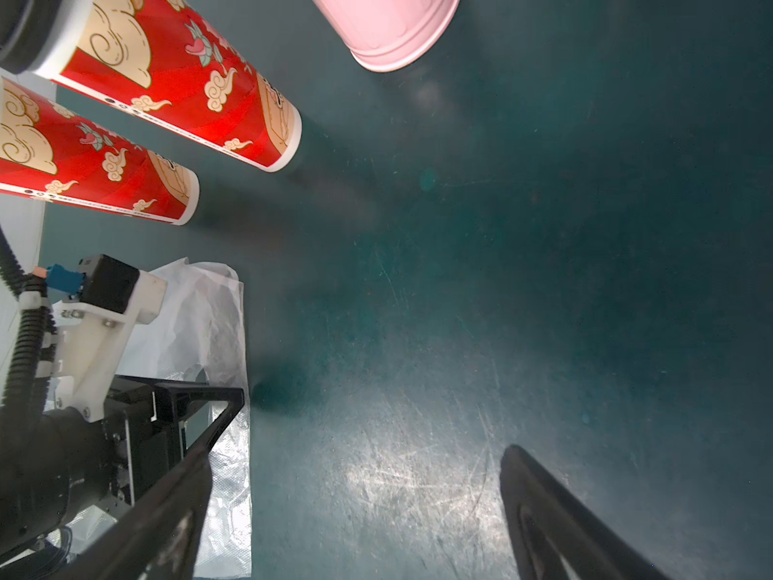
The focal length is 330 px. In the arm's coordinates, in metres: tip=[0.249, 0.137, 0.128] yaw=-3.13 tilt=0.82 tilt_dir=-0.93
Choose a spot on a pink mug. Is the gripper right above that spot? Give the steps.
Pink mug: pixel (398, 35)
Spot straight below the gripper: (456, 405)
Gap right in the picture ≈ -0.021 m
Gap up in the picture ≈ 0.229 m
Picture right, in the arm's axes = (cos(yaw), sin(yaw)) = (cos(-3.13), sin(-3.13)) = (-1.000, -0.012)
Picture up, in the arm's axes = (-sin(yaw), cos(yaw)) = (0.012, -1.000)
Move = gap right × picture right + gap up × picture up = -0.021 × (-1.000, -0.012) + 0.229 × (0.012, -1.000) = (0.024, -0.229) m
Target = tip + move = (0.249, 0.137) + (0.024, -0.229) = (0.273, -0.092) m
Length of the move = √(0.024² + (-0.229)²) = 0.230 m
Lined up (within 0.02 m)? 0.230 ≥ 0.02, so no
